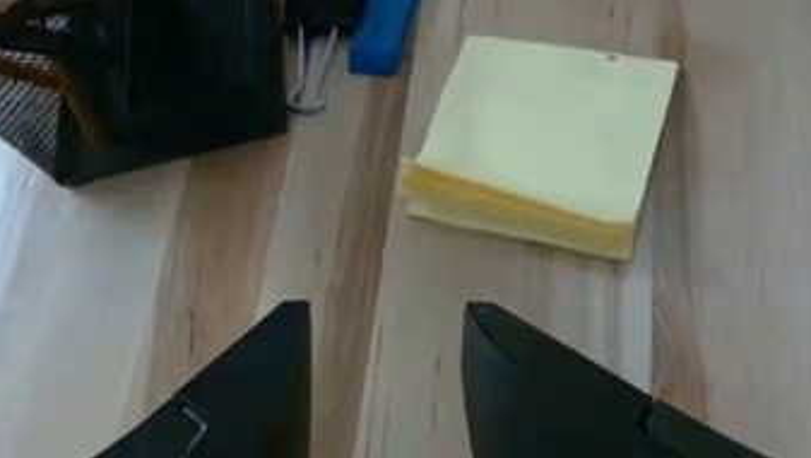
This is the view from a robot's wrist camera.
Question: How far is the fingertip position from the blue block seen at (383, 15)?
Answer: ~0.227 metres

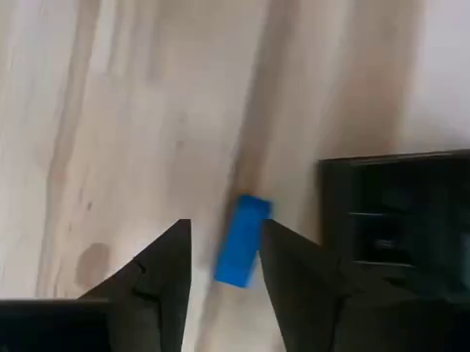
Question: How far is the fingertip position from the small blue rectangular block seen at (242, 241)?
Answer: ~0.067 metres

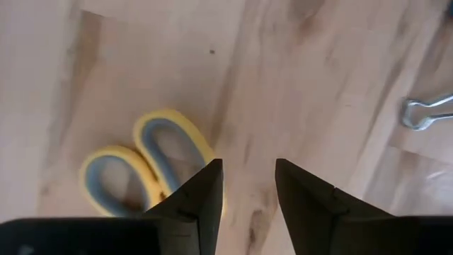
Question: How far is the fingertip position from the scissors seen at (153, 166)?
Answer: ~0.054 metres

